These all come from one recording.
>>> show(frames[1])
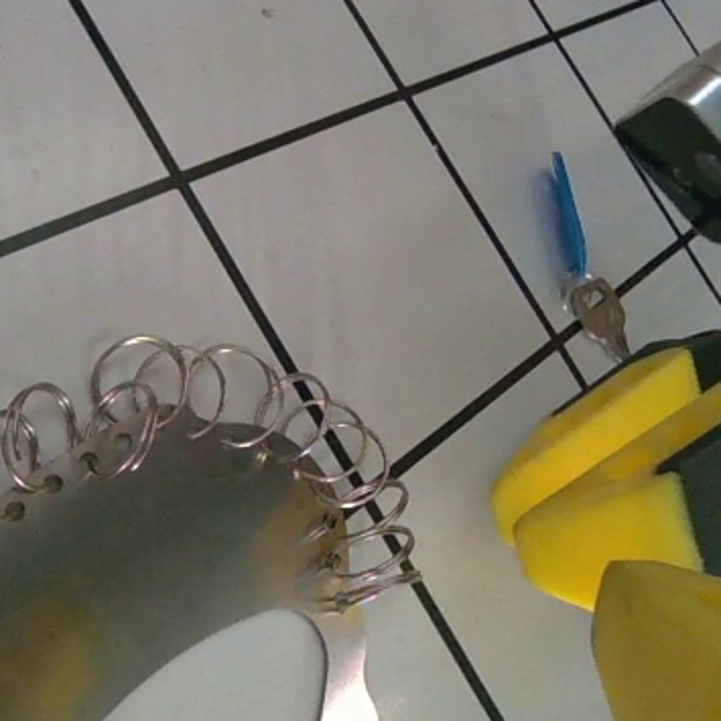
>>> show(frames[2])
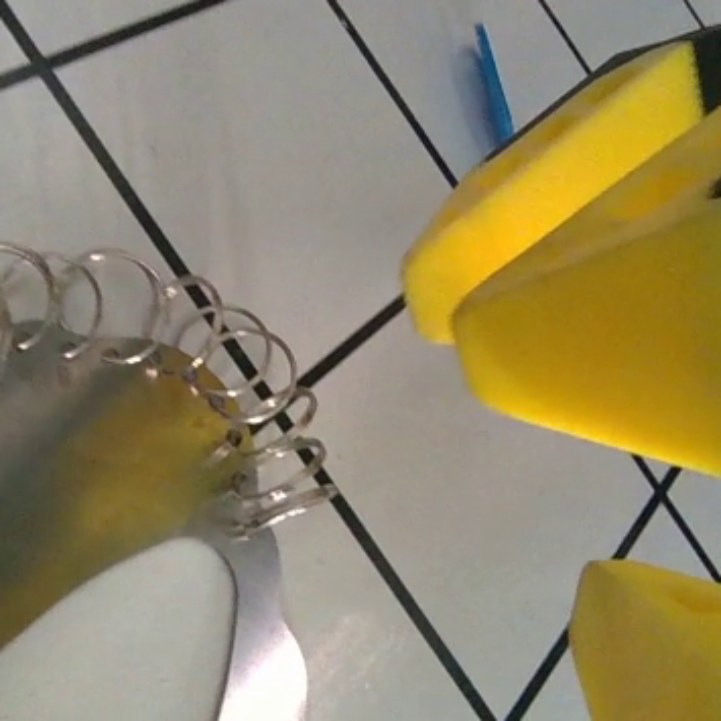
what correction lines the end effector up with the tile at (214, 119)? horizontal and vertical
Left by 1.1 cm / up by 2.2 cm.
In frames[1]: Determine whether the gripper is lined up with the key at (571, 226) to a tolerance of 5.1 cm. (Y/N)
N.
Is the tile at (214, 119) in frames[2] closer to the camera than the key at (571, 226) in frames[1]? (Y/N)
Y.
